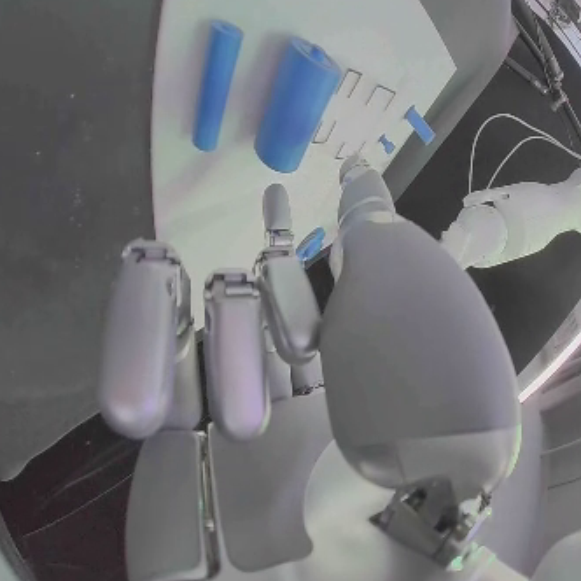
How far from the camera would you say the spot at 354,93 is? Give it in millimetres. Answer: 143 mm.
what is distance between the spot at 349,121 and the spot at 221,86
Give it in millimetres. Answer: 121 mm.
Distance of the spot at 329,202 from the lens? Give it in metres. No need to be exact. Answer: 0.33 m.
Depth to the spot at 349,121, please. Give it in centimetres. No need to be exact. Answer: 17 cm.
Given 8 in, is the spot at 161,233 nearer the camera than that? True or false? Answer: True.
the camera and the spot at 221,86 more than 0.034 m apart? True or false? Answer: True.
